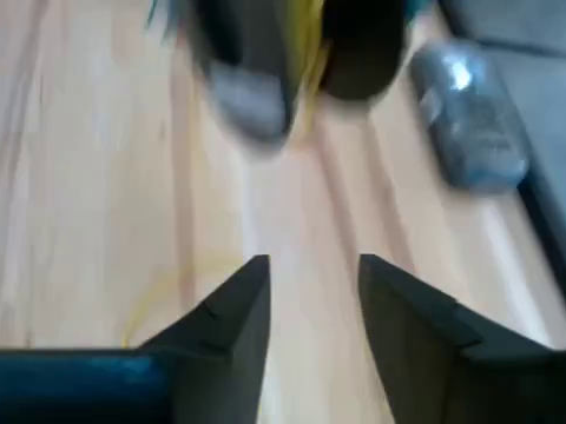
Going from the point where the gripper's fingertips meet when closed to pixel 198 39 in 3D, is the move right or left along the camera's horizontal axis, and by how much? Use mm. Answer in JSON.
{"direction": "left", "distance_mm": 26}

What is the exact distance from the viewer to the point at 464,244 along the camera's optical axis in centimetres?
32.2

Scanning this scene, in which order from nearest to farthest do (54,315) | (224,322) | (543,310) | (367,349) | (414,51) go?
(224,322)
(54,315)
(367,349)
(543,310)
(414,51)

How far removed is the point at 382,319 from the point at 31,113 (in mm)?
270

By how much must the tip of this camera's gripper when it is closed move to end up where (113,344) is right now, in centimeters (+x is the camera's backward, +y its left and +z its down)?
(-10.4, 10.5, 5.6)

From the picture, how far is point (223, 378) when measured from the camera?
2.09 inches

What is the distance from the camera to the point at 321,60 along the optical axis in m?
0.095

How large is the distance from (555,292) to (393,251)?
0.527ft

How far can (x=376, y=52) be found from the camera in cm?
9.1

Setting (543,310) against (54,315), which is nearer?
(54,315)

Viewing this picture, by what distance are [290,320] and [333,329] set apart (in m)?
0.030

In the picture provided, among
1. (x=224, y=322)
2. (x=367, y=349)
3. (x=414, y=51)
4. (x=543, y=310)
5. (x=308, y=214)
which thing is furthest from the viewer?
(x=414, y=51)

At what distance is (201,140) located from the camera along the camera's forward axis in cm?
28.5

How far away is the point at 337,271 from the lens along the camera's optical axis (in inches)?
10.84

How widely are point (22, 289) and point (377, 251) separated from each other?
0.233 meters

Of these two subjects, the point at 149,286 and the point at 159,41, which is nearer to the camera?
the point at 149,286

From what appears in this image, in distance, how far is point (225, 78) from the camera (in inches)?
2.89

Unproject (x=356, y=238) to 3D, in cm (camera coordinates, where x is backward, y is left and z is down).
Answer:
(-29.2, -5.6, 2.0)

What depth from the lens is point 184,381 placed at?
0.123ft

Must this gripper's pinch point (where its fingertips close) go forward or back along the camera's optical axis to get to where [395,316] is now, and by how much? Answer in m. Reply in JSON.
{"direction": "back", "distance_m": 0.029}

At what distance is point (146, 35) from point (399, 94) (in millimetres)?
235

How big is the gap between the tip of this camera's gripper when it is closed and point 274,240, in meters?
0.162

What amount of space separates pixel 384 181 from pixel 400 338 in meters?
0.258

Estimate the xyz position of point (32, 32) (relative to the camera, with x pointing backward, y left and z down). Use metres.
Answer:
(-0.279, 0.186, -0.133)

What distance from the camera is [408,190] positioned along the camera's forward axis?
12.87 inches

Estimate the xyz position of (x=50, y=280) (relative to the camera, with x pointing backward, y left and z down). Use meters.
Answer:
(-0.217, 0.134, 0.040)
